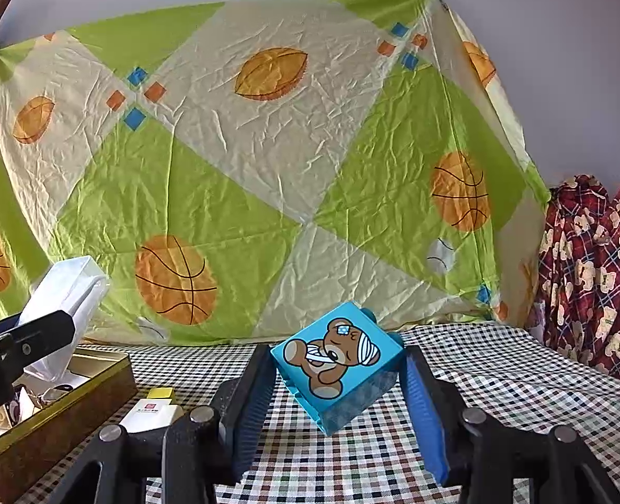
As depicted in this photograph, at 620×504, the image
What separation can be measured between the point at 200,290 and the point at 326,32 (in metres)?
0.56

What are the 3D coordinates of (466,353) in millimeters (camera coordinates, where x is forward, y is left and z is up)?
(421, -231, -150)

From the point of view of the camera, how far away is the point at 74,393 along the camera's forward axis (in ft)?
0.76

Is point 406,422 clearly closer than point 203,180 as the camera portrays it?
Yes

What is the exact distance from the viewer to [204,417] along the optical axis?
72mm

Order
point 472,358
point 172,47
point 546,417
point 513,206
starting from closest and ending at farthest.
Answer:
point 546,417 → point 472,358 → point 172,47 → point 513,206

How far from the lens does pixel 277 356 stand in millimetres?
108

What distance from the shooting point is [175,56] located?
0.52 meters

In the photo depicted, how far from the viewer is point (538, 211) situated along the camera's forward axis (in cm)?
61.0

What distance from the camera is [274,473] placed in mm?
205

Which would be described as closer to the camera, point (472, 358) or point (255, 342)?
point (472, 358)

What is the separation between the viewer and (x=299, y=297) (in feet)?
1.78

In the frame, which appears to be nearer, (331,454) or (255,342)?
(331,454)

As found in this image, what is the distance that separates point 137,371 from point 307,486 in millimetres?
354

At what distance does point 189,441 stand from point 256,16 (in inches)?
28.30

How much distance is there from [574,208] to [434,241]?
415 mm

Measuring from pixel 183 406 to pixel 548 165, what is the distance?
2.775ft

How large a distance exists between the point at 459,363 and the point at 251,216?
0.40 metres

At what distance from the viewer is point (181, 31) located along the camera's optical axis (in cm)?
51.5

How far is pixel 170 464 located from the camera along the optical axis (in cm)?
5.4

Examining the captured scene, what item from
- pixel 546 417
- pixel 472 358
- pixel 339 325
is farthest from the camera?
pixel 472 358

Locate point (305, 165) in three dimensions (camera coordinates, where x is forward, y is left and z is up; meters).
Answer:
(0.542, 0.010, 0.149)

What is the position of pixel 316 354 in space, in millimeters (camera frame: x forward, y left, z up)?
(108, -2, -35)
